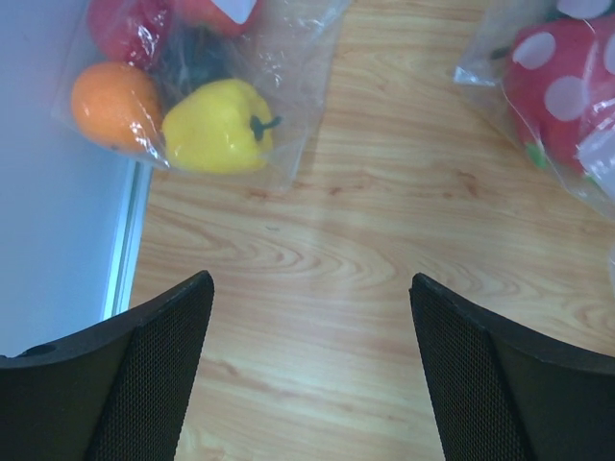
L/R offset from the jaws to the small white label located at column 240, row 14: Left 2 inches.
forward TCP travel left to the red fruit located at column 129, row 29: 9 inches.
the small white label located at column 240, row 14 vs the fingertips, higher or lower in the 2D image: Higher.
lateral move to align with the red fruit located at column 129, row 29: Left 6 inches.
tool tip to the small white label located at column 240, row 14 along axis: 9 inches.
